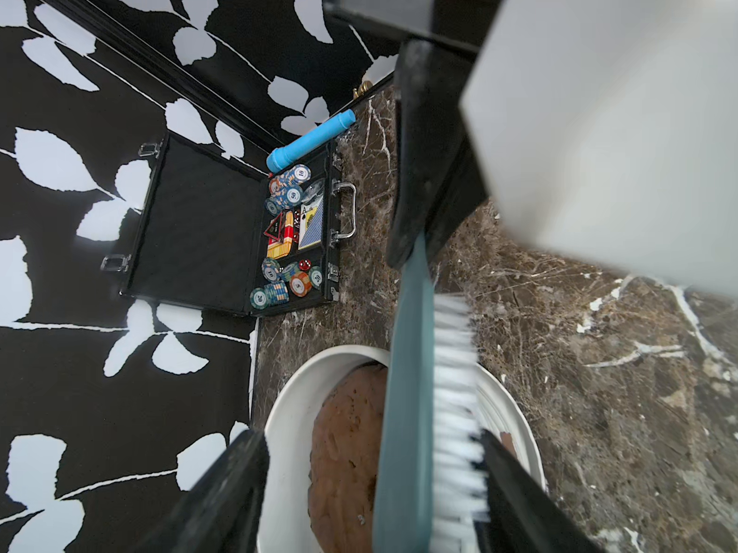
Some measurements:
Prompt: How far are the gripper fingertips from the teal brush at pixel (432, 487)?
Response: Right now, the teal brush at pixel (432, 487) is 33 mm from the gripper tips.

